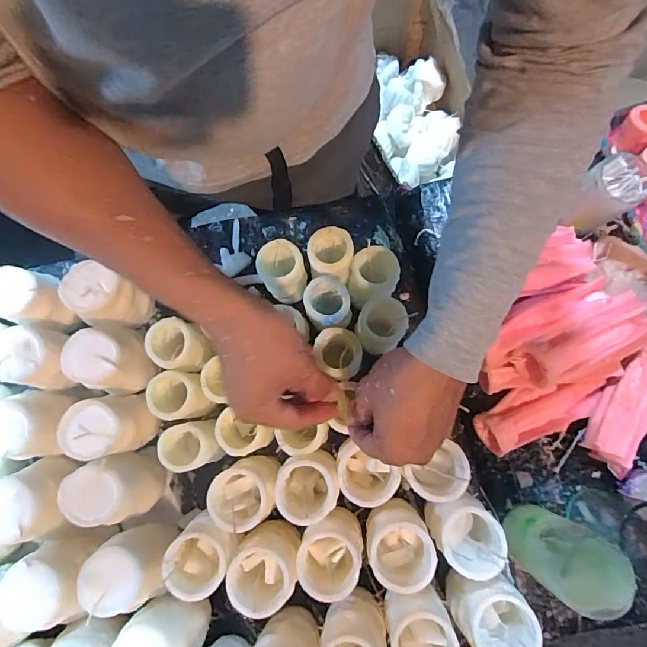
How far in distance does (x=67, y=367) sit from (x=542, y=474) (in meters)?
0.558

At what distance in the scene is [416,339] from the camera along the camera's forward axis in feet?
1.017

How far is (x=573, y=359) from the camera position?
0.430 metres

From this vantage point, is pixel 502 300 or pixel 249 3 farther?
pixel 502 300

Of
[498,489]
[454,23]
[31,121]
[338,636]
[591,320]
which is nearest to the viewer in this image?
[31,121]

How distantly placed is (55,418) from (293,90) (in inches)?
16.60

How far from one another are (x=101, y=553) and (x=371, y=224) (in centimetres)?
48.7

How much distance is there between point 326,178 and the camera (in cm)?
52.2

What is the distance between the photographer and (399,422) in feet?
1.010

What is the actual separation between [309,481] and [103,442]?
0.215 m

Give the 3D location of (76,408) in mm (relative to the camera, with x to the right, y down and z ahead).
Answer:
(-255, 88, 419)

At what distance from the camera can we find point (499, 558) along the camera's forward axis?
369mm

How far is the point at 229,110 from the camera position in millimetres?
271

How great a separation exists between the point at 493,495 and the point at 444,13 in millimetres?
742

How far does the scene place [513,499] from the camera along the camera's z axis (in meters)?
0.487

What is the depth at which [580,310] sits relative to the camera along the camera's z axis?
0.445 m

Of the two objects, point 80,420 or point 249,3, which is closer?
point 249,3

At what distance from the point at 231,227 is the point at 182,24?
1.182ft

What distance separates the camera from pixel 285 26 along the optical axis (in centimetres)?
23.5

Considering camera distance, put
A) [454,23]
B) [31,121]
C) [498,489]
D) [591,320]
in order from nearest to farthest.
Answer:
[31,121], [591,320], [498,489], [454,23]

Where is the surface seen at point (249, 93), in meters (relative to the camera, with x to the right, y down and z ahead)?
(-0.048, -0.149, 0.264)

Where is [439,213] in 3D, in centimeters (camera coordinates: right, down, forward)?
(16.1, -15.2, 56.3)

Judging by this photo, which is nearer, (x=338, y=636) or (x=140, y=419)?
(x=338, y=636)
